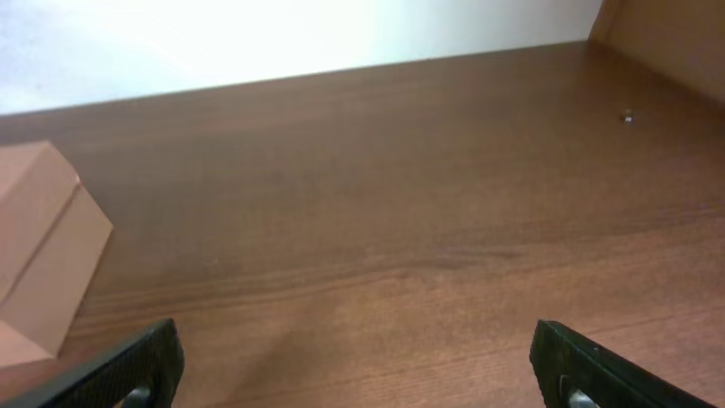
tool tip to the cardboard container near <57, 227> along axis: 17.6 centimeters
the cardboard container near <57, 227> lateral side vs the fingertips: left
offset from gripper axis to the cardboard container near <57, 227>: left by 23.6 centimeters, down by 6.4 centimeters
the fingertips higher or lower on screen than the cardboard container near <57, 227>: lower
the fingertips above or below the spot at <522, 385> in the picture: above
